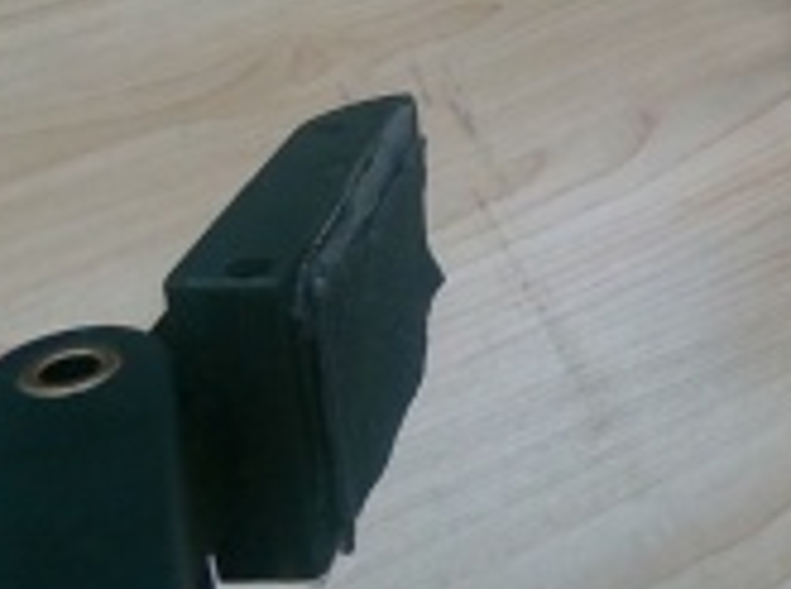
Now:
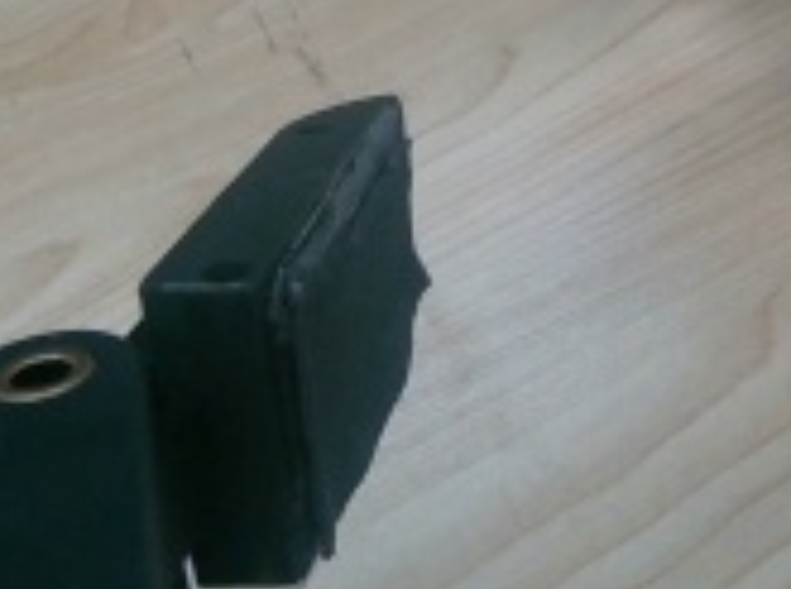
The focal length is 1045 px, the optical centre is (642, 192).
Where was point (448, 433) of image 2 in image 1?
[584, 478]
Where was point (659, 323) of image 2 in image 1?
[789, 388]
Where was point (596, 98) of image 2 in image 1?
[732, 168]
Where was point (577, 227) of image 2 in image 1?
[712, 289]
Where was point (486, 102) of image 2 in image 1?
[627, 164]
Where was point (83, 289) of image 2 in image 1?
hidden
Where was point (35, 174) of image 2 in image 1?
[203, 200]
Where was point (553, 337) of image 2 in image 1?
[687, 393]
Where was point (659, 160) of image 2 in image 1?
out of view
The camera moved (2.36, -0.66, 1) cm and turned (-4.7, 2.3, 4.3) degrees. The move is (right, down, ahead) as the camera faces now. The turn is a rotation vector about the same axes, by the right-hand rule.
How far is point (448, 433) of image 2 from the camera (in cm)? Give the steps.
Match in image 1: (584, 478)
Lens distortion: small
Corrected for the turn = (584, 478) rotated by (4.7, -2.3, -4.3) degrees = (561, 393)
Shift in x = 561 - 448 = 113 px
Pixels from centre = 561 - 642 = -81 px
Depth = (focal length × move right - pixels from centre × move ahead) / shift = (1045 × 2.36 - (-81) × 1) / 113 = (2466.2 - (-81)) / 113 = 2547.2 / 113 = 22.5 cm
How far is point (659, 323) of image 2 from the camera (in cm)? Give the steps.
Match in image 1: (789, 388)
Lens distortion: small
Corrected for the turn = (789, 388) rotated by (4.7, -2.3, -4.3) degrees = (756, 290)
Shift in x = 756 - 659 = 97 px
Pixels from centre = 756 - 642 = 114 px
Depth = (focal length × move right - pixels from centre × move ahead) / shift = (1045 × 2.36 - 114 × 1) / 97 = (2466.2 - 114) / 97 = 2352.2 / 97 = 24.2 cm
